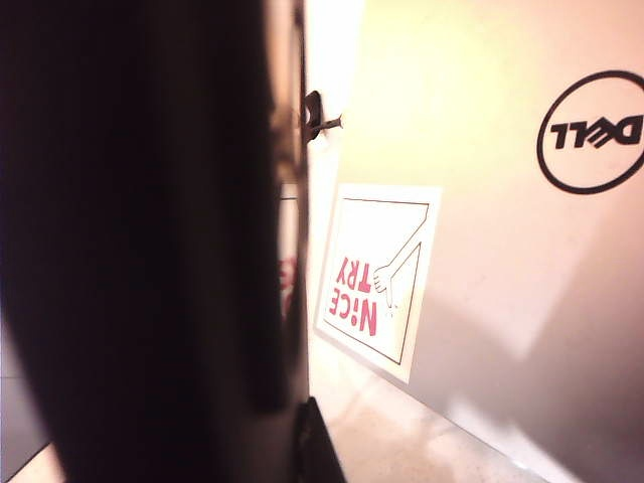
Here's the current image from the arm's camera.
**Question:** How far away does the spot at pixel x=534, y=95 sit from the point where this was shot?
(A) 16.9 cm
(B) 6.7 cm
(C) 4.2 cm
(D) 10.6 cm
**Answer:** (A)

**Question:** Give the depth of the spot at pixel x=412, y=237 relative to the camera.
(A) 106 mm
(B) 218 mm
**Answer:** (B)

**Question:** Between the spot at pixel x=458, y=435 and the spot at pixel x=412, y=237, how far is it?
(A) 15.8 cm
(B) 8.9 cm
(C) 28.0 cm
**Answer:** (B)

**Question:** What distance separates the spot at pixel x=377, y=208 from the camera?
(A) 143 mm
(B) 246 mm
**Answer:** (B)

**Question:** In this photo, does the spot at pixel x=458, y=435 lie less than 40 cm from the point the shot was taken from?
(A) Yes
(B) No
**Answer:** (A)

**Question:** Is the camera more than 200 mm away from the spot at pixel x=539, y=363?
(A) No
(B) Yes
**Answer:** (A)

